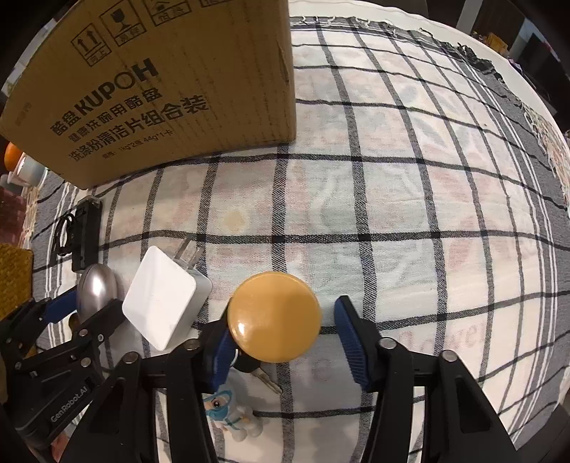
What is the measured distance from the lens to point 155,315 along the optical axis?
107 mm

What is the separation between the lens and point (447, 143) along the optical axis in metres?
0.138

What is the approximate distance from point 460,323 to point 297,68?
0.263 meters

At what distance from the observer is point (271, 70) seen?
0.078 meters

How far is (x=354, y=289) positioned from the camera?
123 millimetres

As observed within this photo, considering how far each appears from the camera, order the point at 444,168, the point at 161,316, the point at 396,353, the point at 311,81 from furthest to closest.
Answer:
the point at 311,81 → the point at 444,168 → the point at 161,316 → the point at 396,353

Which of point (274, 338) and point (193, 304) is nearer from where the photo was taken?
point (274, 338)

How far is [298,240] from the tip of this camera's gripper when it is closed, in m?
0.040

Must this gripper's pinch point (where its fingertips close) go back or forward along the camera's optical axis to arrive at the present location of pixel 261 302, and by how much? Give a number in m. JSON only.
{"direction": "back", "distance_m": 0.042}

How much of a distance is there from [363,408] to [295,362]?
58 mm

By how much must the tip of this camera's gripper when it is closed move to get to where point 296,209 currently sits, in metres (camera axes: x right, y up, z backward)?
(0.004, 0.059, -0.007)

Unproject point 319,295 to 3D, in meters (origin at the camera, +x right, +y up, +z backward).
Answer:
(0.018, -0.029, -0.124)

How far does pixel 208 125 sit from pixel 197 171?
4.4 cm

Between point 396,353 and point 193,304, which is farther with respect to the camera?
point 193,304

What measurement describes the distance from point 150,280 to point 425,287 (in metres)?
0.170

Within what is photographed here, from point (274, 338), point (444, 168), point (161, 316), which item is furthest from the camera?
point (444, 168)

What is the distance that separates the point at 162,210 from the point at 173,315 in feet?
0.268

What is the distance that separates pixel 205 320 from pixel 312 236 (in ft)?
0.279

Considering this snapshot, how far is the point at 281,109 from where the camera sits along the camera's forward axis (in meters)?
0.107

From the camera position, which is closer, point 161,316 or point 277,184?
point 161,316

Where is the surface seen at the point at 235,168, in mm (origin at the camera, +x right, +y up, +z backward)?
(-37, 54, -146)

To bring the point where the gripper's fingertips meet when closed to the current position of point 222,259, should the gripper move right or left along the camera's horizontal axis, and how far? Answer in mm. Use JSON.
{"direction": "left", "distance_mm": 42}

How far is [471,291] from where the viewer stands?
11.4 centimetres

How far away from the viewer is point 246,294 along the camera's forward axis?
8.9 cm

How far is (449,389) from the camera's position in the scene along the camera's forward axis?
4.3cm

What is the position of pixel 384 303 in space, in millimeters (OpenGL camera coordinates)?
(58, -35, -120)

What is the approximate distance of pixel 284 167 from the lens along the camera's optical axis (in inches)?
5.60
